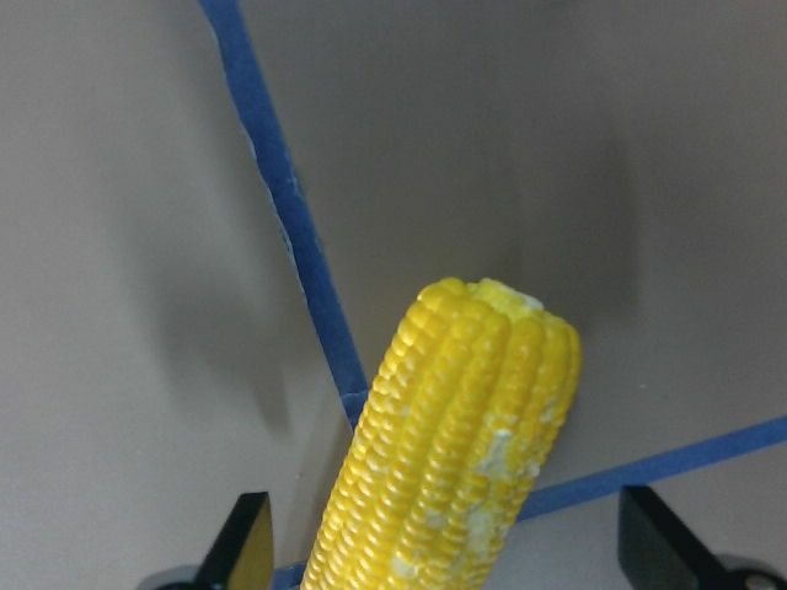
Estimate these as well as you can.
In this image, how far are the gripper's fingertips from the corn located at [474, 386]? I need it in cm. Around 4.3 centimeters
